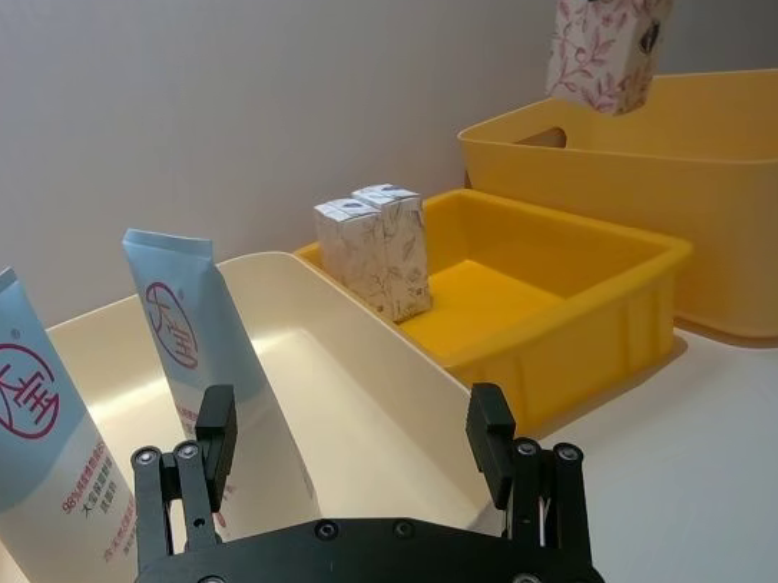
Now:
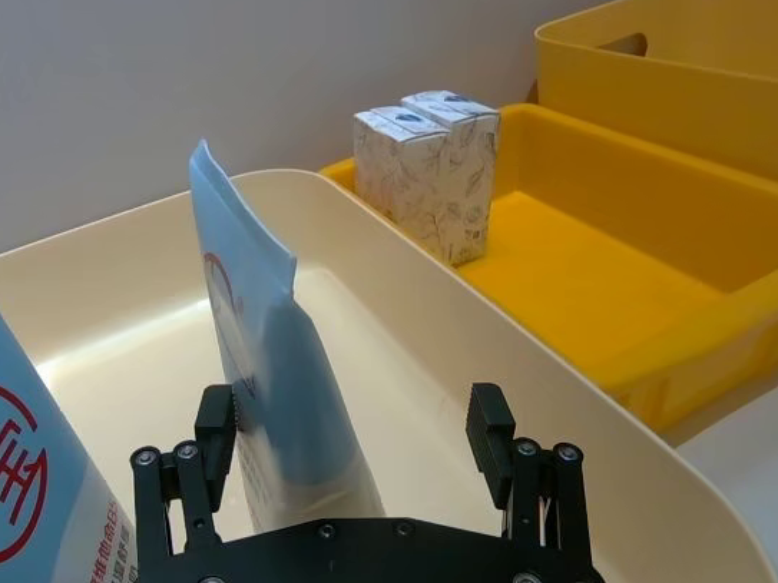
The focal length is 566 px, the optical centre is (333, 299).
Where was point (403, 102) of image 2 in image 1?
[352, 195]
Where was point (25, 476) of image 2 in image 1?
[45, 404]
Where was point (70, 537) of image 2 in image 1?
[70, 446]
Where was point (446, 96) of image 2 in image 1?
[383, 187]
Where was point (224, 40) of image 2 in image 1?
[213, 163]
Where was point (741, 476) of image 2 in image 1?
[601, 447]
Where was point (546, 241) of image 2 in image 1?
[483, 294]
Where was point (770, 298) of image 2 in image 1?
[587, 301]
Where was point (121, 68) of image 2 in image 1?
[138, 188]
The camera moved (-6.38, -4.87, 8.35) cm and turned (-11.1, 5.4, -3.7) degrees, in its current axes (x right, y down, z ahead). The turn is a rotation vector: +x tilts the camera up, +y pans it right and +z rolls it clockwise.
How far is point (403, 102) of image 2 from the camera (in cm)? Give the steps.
Match in image 1: (352, 195)
Lens distortion: small
Corrected for the turn = (352, 195) rotated by (11.1, -5.4, 3.7) degrees = (309, 76)
Disparity in x = 309 - 403 = -94 px
Pixels from centre = 309 - 333 = -24 px
Depth = (focal length × move right - pixels from centre × move ahead) / disparity = (566 × (-6.38) - (-24) × 8.35) / (-94) = (-3611.08 - (-200.4)) / (-94) = -3410.68 / (-94) = 36.3 cm
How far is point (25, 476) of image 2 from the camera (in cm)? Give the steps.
Match in image 1: (45, 404)
Lens distortion: small
Corrected for the turn = (45, 404) rotated by (11.1, -5.4, 3.7) degrees = (-24, 275)
Disparity in y = 275 - 476 = -201 px
Pixels from centre = 275 - 299 = -24 px
Depth = (focal length × move down - pixels from centre × move ahead) / disparity = (566 × (-4.87) - (-24) × 8.35) / (-201) = (-2756.42 - (-200.4)) / (-201) = -2556.02 / (-201) = 12.7 cm
